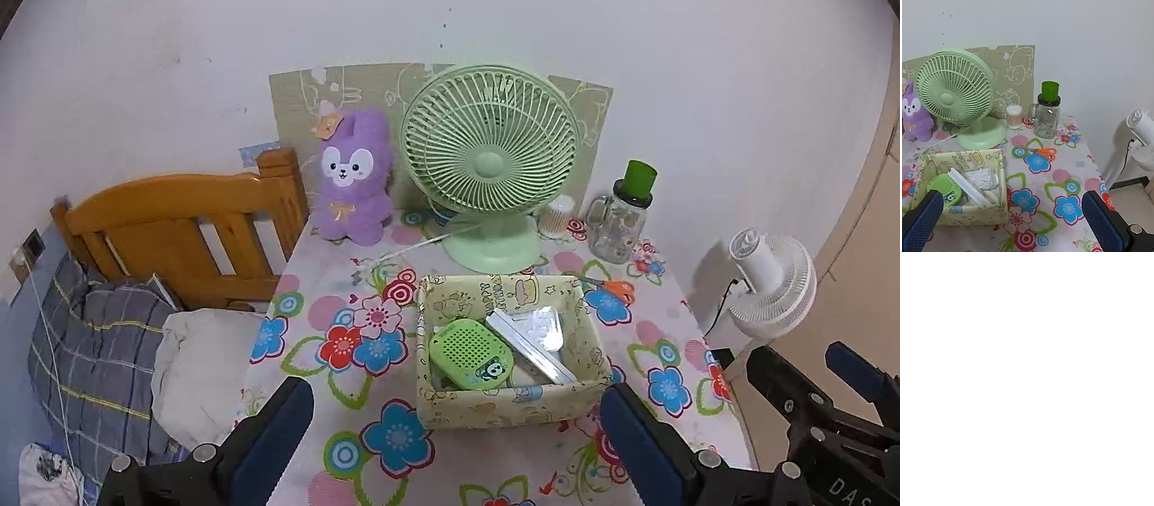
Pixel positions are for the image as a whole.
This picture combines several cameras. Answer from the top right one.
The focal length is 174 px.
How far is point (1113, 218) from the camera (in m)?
0.07
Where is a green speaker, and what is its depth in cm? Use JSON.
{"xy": [944, 185], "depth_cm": 36.9}
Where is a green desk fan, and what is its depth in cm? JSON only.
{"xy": [957, 99], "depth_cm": 38.5}
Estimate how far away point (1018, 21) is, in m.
0.45
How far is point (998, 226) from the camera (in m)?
0.36
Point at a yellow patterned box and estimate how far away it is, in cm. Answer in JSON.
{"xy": [971, 215], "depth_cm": 32.0}
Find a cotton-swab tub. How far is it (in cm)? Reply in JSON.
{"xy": [1014, 116], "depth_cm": 59.3}
